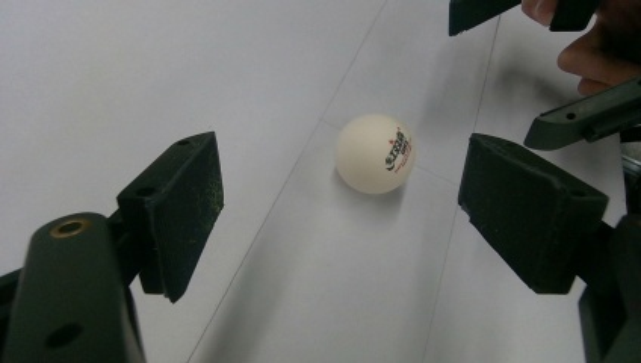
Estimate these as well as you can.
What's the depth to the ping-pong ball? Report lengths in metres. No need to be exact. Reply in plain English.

Approximately 0.15 m.

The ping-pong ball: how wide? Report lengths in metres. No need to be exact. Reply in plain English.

0.04 m or so.

